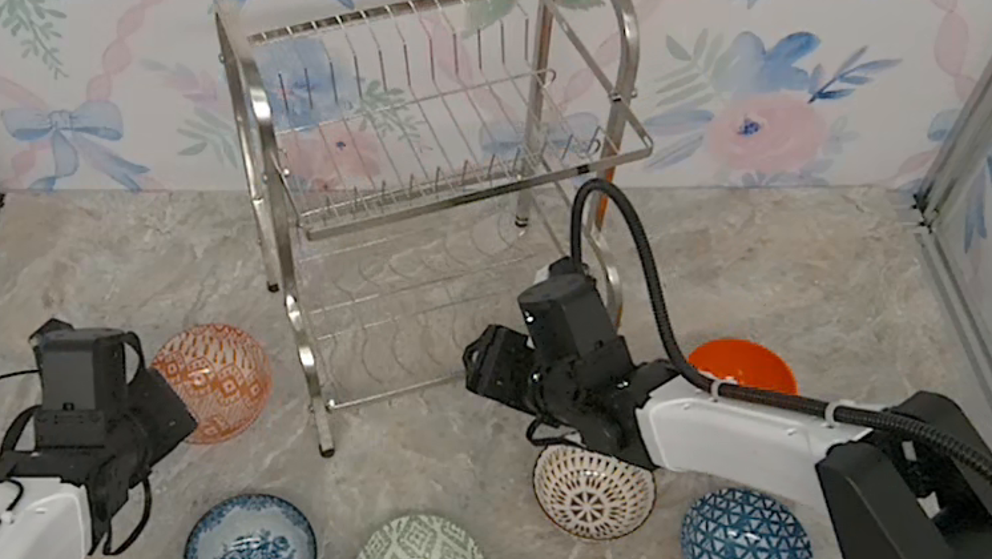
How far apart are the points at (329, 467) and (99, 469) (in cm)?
36.7
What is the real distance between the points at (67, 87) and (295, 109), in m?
0.261
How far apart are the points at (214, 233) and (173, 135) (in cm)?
12.8
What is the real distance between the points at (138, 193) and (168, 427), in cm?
50.0
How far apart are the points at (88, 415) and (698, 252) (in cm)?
75.6
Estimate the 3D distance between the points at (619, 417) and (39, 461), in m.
0.405
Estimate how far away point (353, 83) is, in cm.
114.0
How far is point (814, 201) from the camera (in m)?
1.226
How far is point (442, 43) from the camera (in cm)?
112.9
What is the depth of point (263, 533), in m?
0.929
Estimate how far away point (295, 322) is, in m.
0.930
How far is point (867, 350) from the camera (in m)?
1.086
